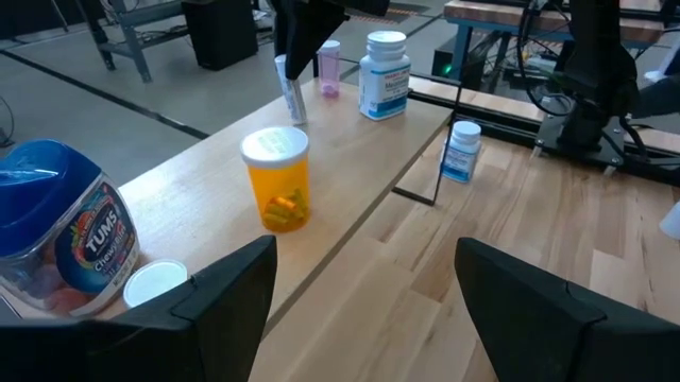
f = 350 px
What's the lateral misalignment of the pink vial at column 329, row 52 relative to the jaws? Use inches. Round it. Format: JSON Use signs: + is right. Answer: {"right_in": -1}
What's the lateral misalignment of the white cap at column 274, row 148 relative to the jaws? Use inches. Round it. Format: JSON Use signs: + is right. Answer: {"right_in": -2}
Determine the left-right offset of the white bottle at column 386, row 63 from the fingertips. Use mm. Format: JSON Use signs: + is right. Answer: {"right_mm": 33}
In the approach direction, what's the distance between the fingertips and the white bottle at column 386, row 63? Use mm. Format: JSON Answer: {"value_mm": 269}
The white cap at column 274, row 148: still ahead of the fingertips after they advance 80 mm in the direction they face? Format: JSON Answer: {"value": true}
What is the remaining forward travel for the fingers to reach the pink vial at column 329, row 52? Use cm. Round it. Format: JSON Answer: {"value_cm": 34}
